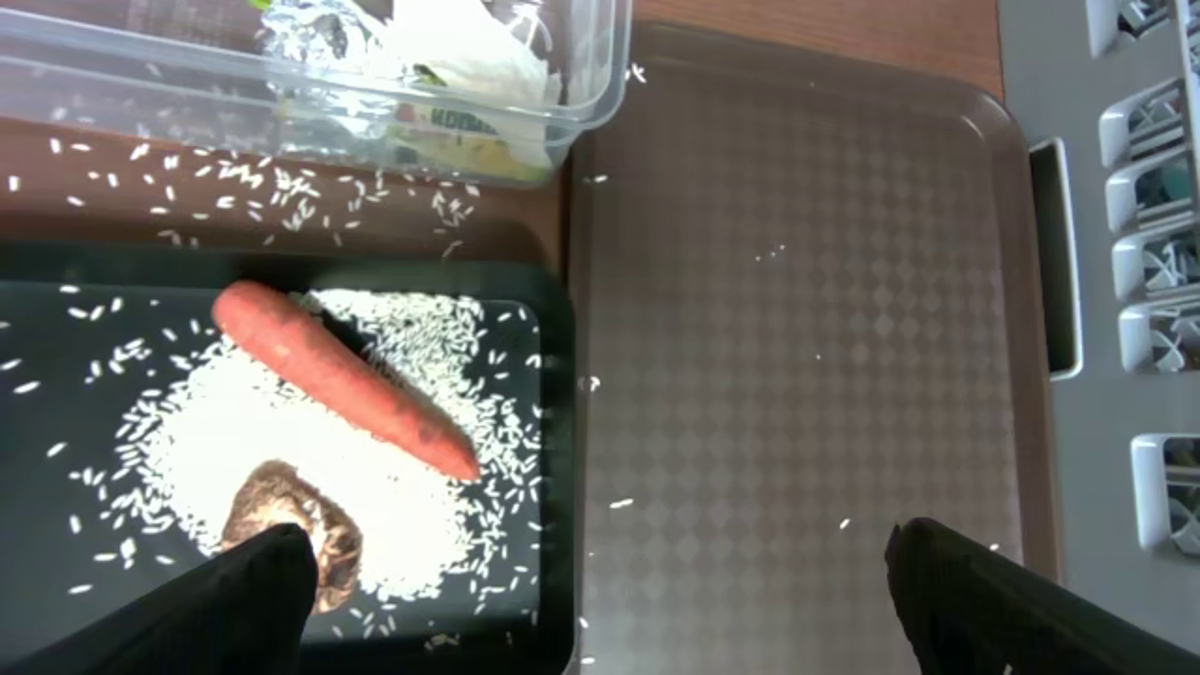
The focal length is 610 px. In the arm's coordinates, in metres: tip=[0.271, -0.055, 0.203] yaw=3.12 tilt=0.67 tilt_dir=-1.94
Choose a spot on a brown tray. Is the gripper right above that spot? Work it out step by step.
Brown tray: pixel (807, 254)
Where the gripper would land: (488, 476)
Gap right in the picture ≈ 0.177 m
Gap up in the picture ≈ 0.126 m
Picture right, in the arm's axes = (cos(yaw), sin(yaw)) = (cos(3.12), sin(3.12)) = (-1.000, 0.022)
Picture up, in the arm's axes = (-sin(yaw), cos(yaw)) = (-0.022, -1.000)
Move = gap right × picture right + gap up × picture up = 0.177 × (-1.000, 0.022) + 0.126 × (-0.022, -1.000) = (-0.180, -0.122) m
Goal = tip + move = (0.271, -0.055) + (-0.180, -0.122) = (0.091, -0.177) m
Distance to move = √((-0.180)² + (-0.122)²) = 0.217 m
Lined up (within 0.02 m)? 0.217 ≥ 0.02, so no
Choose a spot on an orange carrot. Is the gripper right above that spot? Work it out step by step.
Orange carrot: pixel (272, 329)
Where the gripper would land: (488, 476)
Gap right in the picture ≈ -0.094 m
Gap up in the picture ≈ 0.062 m
Picture right, in the arm's axes = (cos(yaw), sin(yaw)) = (cos(3.12), sin(3.12)) = (-1.000, 0.022)
Picture up, in the arm's axes = (-sin(yaw), cos(yaw)) = (-0.022, -1.000)
Move = gap right × picture right + gap up × picture up = -0.094 × (-1.000, 0.022) + 0.062 × (-0.022, -1.000) = (0.093, -0.064) m
Goal = tip + move = (0.271, -0.055) + (0.093, -0.064) = (0.364, -0.119) m
Distance to move = √(0.093² + (-0.064)²) = 0.113 m
Lined up (within 0.02 m)? 0.113 ≥ 0.02, so no
